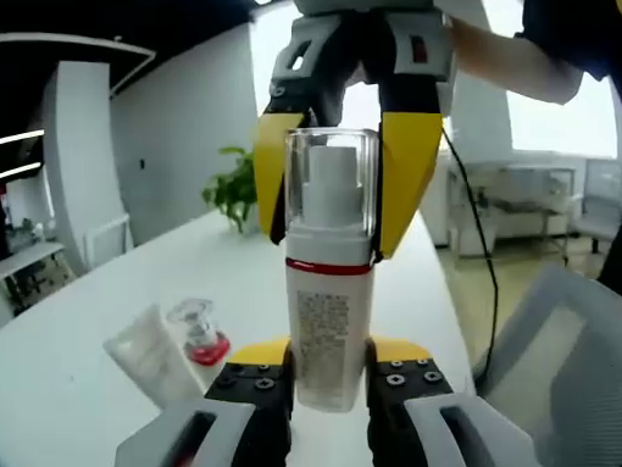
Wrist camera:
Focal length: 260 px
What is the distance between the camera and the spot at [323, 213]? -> About 3 inches.
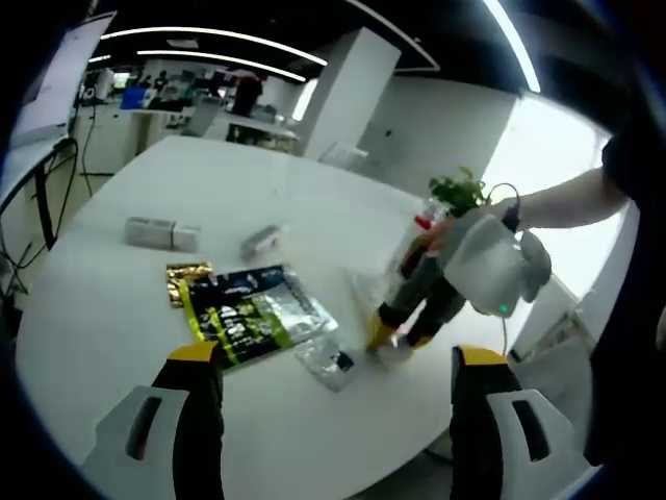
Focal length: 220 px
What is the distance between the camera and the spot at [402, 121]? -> About 118 inches.
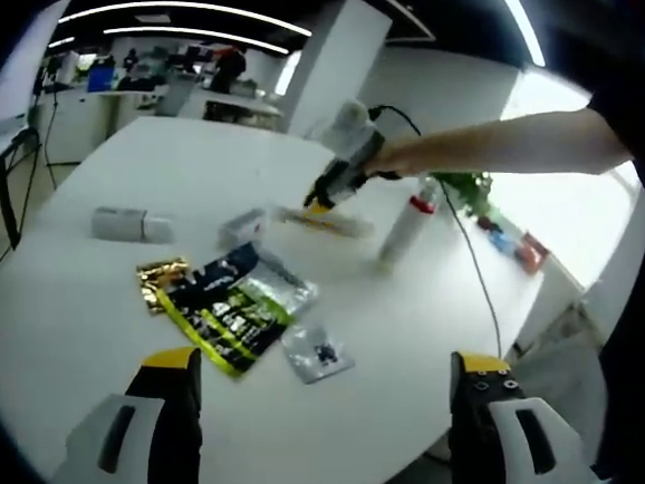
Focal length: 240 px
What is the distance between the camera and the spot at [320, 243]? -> About 15 inches.
